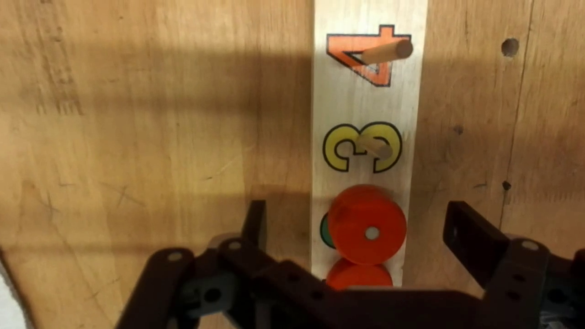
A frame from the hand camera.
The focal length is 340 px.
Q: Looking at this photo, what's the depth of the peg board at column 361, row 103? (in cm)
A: 16.7 centimetres
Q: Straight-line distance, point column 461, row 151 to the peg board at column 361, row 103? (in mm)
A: 69 millimetres
